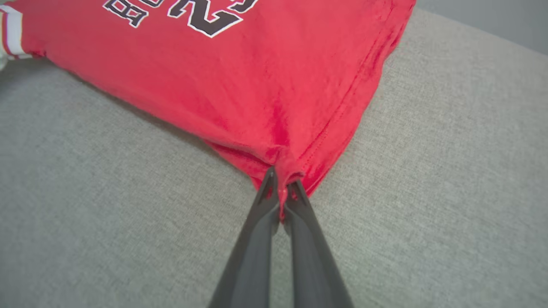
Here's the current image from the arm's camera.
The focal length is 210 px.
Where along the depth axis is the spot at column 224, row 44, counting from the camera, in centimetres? 18.3 centimetres.
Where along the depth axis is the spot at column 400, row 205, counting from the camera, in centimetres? 13.2 centimetres.
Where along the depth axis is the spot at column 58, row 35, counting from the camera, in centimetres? 19.6 centimetres.
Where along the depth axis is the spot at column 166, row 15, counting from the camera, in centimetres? 20.7 centimetres.
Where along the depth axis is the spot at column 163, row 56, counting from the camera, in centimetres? 18.0 centimetres.
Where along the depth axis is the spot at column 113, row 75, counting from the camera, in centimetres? 17.1 centimetres.
